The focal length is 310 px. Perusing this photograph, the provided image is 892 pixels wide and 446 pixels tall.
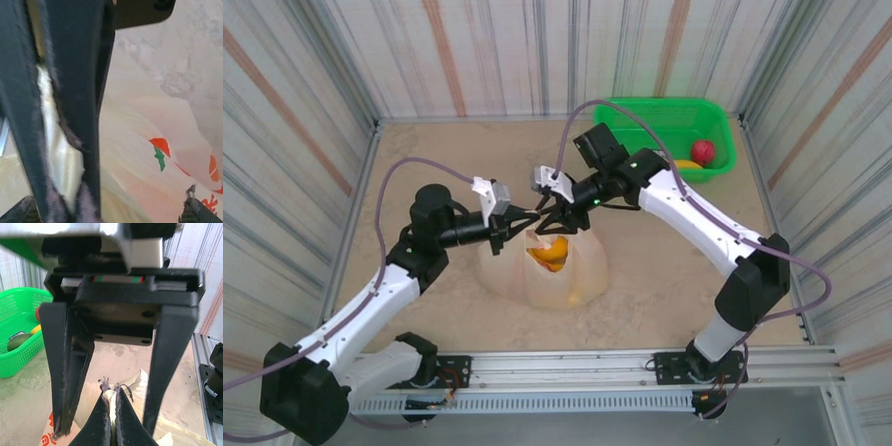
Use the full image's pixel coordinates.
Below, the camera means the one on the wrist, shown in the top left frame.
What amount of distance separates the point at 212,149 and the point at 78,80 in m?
0.321

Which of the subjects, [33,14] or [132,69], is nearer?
[33,14]

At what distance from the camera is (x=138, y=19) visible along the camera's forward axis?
0.409 ft

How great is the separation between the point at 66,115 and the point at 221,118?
1.115 ft

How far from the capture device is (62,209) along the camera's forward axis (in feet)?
0.196

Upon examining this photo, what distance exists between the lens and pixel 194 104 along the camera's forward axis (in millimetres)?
382

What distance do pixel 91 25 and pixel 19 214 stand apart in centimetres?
5.4

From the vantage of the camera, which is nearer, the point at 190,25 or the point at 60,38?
the point at 60,38

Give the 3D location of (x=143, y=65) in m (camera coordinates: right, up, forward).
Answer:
(0.044, 0.064, 0.421)

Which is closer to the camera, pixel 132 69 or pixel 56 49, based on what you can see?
pixel 56 49

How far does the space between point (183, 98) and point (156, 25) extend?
131mm

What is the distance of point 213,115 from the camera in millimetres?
372

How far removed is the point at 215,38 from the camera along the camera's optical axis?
1.389 feet

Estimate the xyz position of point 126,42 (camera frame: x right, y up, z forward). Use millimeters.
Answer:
(22, 101, 445)

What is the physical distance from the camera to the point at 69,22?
5.9cm

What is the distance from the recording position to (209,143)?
0.355 m

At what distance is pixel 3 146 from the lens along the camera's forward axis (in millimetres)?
396
